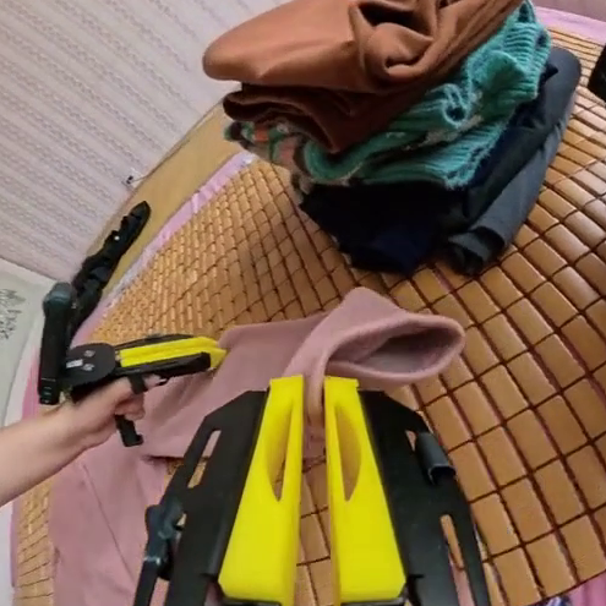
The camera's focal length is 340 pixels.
**From where this photo was taken, how far away is the spot at (366, 268)?**
34.6 cm

**From where this photo was taken, how far away is the spot at (459, 279)?**
27.3 cm

**From where this photo was taken, how far away is the spot at (43, 249)?**
160.0 cm

**From where this photo was taken, how far away is the spot at (523, 157)?**
26.0 cm

